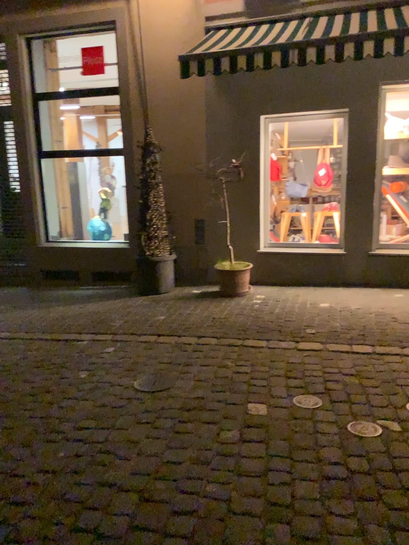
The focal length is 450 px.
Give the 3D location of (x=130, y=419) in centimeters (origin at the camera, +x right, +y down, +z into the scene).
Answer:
(-46, 96, 282)

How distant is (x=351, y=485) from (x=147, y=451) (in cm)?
106

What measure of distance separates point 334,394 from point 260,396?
20.1 inches

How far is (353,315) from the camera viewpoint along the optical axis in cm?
466

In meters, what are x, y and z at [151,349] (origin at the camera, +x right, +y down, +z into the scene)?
(-0.48, 0.76, 4.13)

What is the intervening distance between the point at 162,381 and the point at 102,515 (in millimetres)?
1471

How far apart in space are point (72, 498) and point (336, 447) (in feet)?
4.52

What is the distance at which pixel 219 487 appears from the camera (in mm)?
2117

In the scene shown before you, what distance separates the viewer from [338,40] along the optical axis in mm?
4051

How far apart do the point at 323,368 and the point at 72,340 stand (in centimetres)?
245

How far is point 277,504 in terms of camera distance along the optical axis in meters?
1.99

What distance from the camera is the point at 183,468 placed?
7.48 feet

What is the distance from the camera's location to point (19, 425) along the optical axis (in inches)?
111

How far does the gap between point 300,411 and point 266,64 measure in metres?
3.27

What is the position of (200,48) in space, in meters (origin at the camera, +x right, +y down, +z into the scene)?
(-0.03, -2.22, 4.60)

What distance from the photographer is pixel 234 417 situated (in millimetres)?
2803

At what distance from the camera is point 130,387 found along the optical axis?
332 cm

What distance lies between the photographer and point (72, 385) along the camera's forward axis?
11.2 feet
